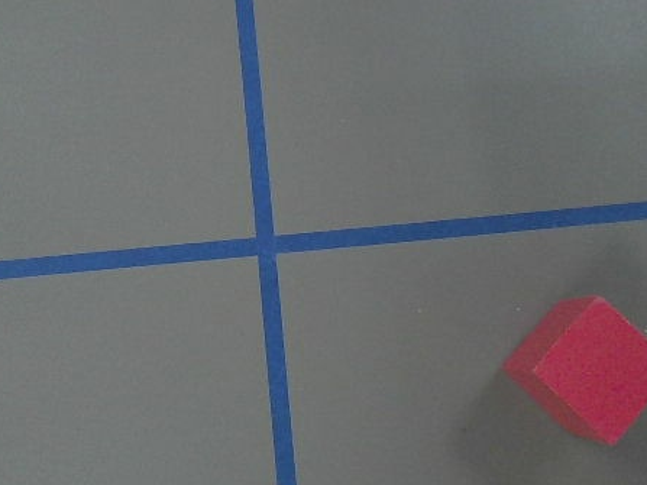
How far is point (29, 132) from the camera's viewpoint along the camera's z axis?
0.370 meters

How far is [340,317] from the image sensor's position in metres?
0.366

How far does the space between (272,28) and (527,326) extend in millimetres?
219

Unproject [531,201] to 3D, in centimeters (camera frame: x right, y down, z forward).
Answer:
(11.6, -2.3, 37.8)

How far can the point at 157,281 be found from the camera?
36.4 centimetres

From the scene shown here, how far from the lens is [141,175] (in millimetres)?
370

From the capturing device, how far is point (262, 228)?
1.213 feet

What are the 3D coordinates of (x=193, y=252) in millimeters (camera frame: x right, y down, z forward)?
(-71, 6, 367)

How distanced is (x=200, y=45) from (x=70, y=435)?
22.5 centimetres

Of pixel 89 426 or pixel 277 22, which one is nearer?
pixel 89 426

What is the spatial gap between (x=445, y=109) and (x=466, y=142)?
0.89 inches

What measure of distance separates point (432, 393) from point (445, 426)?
1.9cm

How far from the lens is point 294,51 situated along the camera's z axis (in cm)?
38.2

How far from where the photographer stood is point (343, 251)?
0.370m

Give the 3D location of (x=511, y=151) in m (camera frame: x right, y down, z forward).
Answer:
(0.106, -0.051, 0.381)

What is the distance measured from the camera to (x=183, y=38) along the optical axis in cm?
38.0

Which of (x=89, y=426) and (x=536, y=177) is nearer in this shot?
(x=89, y=426)

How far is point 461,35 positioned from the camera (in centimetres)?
38.7

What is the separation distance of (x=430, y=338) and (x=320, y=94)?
149 millimetres

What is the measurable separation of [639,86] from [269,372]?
0.264 metres
